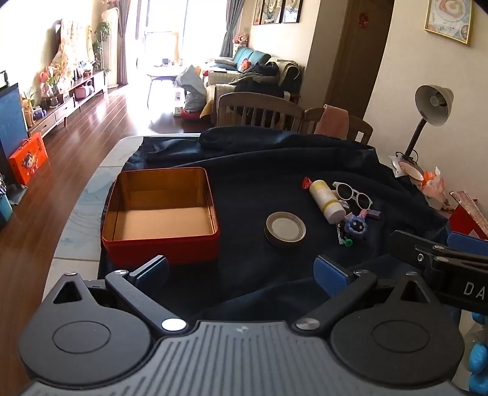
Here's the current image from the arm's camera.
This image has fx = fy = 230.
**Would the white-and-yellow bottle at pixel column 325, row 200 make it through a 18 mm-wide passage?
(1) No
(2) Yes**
1

